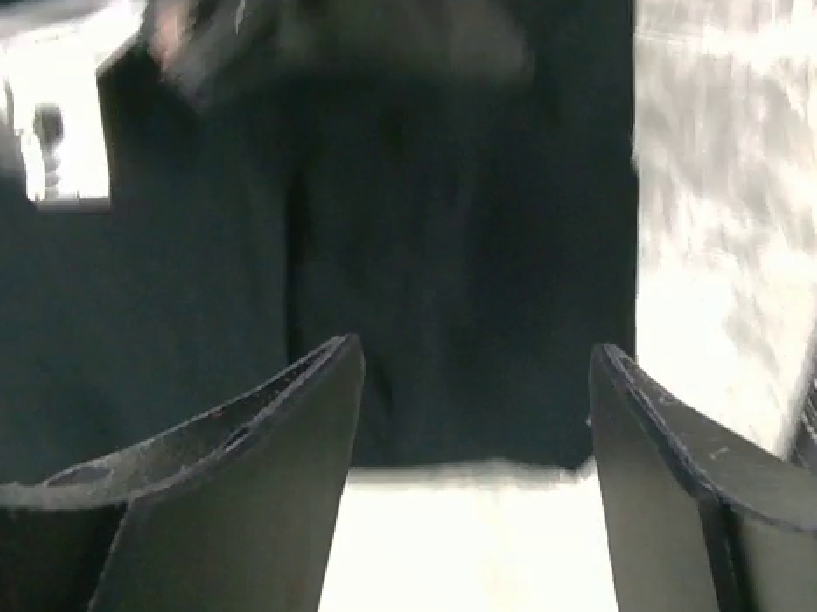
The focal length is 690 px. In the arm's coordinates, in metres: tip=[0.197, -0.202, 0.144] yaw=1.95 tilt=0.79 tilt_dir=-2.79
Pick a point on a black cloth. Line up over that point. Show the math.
Black cloth: at (452, 226)
Spot straight below the gripper: (481, 288)
Offset right in the picture ≈ -0.012 m
Offset up in the picture ≈ 0.025 m
Picture right, in the arm's axes = (cos(yaw), sin(yaw)) = (cos(1.95), sin(1.95)) = (-0.370, 0.929)
Picture up, in the arm's axes = (-sin(yaw), cos(yaw)) = (-0.929, -0.370)
Move = offset right × picture right + offset up × picture up = -0.012 × (-0.370, 0.929) + 0.025 × (-0.929, -0.370) = (-0.019, -0.020) m
New position = tip + move = (0.197, -0.202) + (-0.019, -0.020) = (0.178, -0.222) m
Length of the move = √((-0.019)² + (-0.020)²) = 0.028 m
Lined up before moving (within 0.02 m)? 0.028 ≥ 0.02, so no
